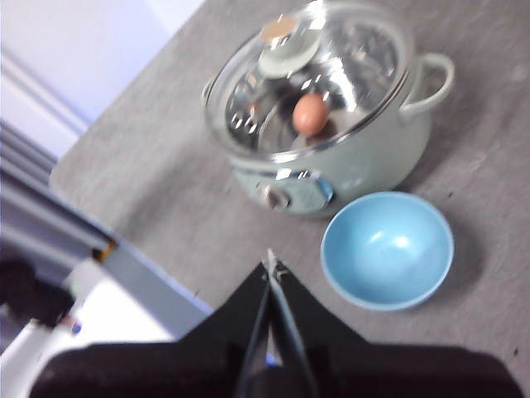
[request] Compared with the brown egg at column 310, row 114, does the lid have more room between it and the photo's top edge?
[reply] no
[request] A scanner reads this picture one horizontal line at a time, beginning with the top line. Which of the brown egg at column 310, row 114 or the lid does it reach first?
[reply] the lid
